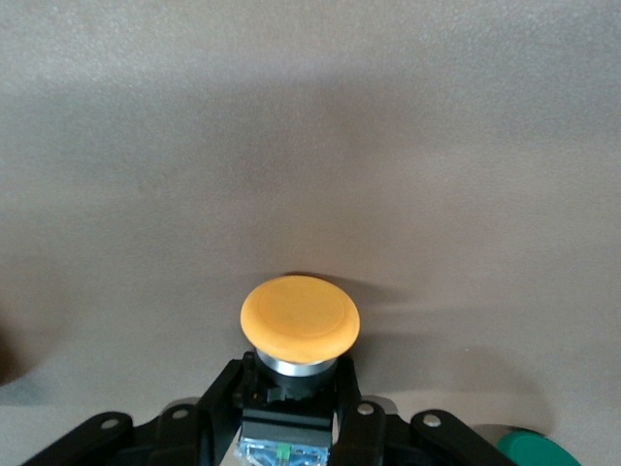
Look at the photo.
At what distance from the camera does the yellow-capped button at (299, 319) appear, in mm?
118 mm.
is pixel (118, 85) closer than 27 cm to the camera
Yes.
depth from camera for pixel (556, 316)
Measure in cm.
13.2 cm.
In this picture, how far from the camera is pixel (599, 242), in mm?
119 mm.
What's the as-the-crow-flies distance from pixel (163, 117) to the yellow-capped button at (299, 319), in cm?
7.7 cm.
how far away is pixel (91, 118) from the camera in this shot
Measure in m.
0.121 m.
